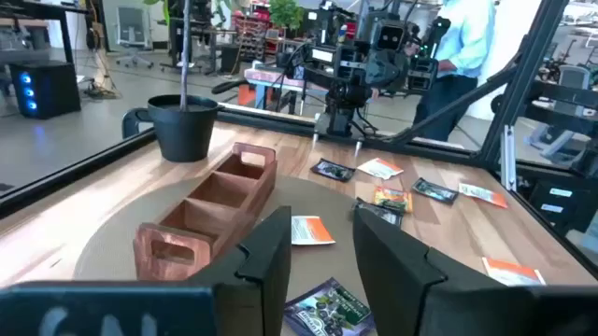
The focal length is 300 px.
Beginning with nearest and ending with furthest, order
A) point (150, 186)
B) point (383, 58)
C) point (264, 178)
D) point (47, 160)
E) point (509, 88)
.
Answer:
point (264, 178)
point (150, 186)
point (383, 58)
point (509, 88)
point (47, 160)

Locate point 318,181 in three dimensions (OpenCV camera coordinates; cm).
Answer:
(3.0, 1.9, 53.5)

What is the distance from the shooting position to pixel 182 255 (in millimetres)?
294

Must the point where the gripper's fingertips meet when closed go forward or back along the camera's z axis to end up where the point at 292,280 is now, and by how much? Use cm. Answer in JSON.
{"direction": "forward", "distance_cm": 20.9}

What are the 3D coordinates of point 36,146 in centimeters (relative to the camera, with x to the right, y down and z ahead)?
(-212.4, -19.9, 240.7)

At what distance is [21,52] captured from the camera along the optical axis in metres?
2.986

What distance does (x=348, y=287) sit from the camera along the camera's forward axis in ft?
1.041

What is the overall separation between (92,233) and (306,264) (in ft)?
0.818

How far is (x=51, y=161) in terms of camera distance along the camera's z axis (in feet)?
7.266

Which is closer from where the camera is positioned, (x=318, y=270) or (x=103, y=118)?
(x=318, y=270)

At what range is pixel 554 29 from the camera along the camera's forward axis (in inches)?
24.02

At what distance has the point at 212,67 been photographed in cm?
401.5

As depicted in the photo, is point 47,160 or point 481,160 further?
point 47,160

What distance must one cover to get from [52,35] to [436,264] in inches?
181.32

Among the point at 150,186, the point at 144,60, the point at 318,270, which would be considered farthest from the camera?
the point at 144,60

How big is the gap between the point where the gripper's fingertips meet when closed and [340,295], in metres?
0.227

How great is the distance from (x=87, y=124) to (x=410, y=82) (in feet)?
10.946

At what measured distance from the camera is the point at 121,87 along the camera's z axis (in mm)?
3834

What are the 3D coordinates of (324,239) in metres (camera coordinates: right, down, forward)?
(0.030, 0.086, 0.379)

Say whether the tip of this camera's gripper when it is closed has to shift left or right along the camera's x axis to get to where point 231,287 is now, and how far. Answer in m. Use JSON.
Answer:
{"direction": "left", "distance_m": 0.019}

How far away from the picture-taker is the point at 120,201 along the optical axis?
1.351 feet

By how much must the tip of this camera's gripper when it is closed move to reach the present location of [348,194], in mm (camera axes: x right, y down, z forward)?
(70, 21, 395)

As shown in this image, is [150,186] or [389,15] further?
[389,15]

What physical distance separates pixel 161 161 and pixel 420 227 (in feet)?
1.465

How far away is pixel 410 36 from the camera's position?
0.562 meters

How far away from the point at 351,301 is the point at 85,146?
292.1cm

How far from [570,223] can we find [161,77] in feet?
15.731
